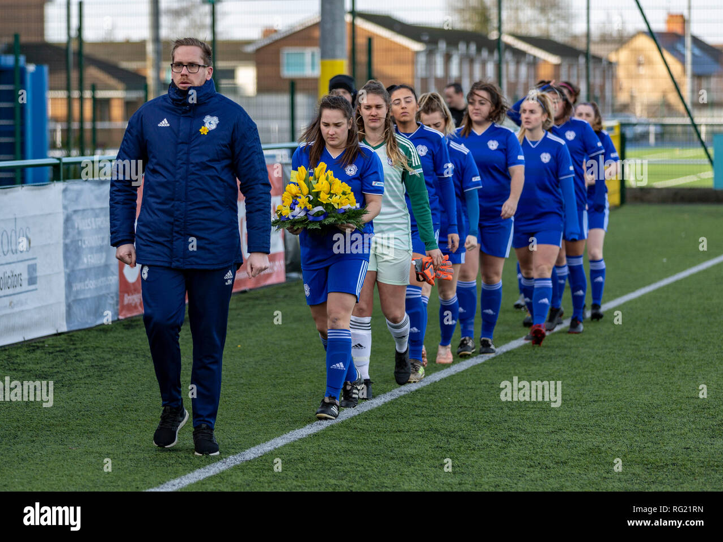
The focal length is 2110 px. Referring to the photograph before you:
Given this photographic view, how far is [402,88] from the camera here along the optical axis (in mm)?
14078

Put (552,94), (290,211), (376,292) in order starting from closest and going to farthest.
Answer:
(290,211) < (552,94) < (376,292)

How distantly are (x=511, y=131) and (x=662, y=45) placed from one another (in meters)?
24.9

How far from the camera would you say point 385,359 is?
16.2 m

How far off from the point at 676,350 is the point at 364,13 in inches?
769

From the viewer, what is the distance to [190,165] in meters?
10.2

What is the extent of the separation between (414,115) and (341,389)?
93.1 inches

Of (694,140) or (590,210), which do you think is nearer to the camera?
(590,210)

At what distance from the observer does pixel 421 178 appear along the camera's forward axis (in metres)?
13.1

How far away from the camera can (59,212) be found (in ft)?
59.2

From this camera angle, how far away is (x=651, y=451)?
35.9 feet

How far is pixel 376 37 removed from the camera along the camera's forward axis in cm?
4837

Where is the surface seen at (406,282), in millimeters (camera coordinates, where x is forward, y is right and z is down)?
(13258, 281, 73)

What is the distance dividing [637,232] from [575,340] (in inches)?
698

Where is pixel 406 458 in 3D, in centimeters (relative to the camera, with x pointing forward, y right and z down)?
(1074, 23, 96)

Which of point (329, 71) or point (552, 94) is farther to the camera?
point (329, 71)

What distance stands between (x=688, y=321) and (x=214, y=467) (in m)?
9.51

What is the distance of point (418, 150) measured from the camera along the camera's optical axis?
559 inches

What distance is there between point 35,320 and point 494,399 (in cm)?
543

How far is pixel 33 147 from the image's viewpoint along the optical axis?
32.9 m

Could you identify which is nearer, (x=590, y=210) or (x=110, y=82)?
(x=590, y=210)

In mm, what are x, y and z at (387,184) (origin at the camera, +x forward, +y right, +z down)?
(12937, 160, -530)

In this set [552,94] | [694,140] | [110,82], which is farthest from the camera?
[110,82]
